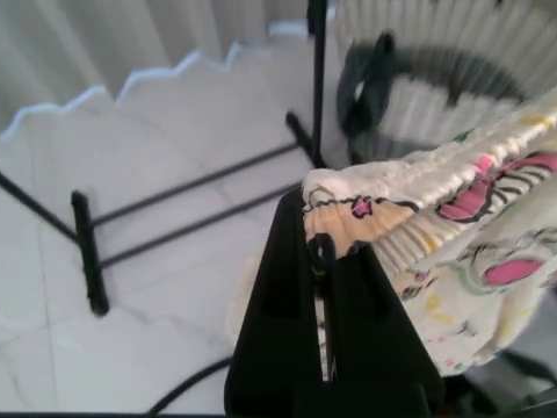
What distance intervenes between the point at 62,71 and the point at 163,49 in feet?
1.13

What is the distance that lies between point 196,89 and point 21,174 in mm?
643

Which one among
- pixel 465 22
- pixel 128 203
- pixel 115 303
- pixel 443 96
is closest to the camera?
pixel 443 96

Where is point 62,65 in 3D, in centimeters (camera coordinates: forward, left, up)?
(124.2, 72.1, 47.8)

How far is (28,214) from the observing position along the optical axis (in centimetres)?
112.9

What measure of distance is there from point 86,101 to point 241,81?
565mm

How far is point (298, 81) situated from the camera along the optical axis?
4.430 ft

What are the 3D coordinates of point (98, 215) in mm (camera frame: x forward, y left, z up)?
(1117, 539, -20)

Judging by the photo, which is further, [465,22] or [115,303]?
[115,303]

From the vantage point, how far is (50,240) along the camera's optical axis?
3.535 ft

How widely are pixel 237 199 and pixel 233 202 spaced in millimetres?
16

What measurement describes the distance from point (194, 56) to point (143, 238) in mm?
751

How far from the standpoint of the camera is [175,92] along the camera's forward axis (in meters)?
1.35

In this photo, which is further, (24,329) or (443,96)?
(24,329)

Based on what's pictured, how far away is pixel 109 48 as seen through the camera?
125.2 cm

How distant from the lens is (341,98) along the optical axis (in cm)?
74.0

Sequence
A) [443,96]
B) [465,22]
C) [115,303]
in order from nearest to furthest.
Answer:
[443,96] < [465,22] < [115,303]

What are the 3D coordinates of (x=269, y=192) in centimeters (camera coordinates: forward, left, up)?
(112.1, 2.5, 4.9)

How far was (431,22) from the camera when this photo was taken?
2.888 ft

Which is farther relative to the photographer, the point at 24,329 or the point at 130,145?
the point at 130,145

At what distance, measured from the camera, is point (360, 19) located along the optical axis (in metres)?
0.89

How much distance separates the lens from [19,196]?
0.79 metres

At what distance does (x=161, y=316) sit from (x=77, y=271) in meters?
0.29
